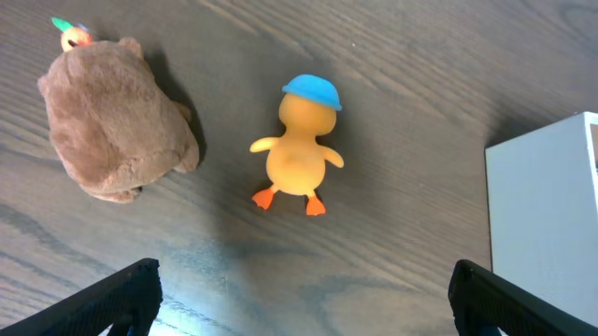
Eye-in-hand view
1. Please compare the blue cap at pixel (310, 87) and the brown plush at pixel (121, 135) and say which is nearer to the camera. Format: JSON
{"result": "brown plush"}
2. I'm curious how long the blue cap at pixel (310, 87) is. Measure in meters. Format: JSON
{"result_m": 0.042}
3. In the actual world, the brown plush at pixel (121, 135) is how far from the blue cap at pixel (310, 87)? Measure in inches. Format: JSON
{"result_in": 5.6}
